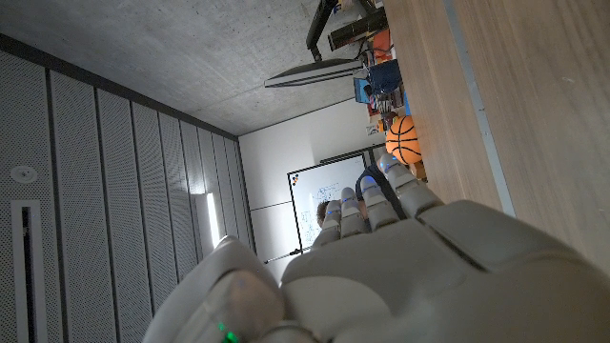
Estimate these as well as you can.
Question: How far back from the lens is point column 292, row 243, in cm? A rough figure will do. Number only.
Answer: 241

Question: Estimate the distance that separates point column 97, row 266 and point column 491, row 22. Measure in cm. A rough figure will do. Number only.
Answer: 169

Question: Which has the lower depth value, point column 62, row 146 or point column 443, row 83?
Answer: point column 443, row 83

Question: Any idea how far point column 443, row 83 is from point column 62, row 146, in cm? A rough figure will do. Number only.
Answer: 167

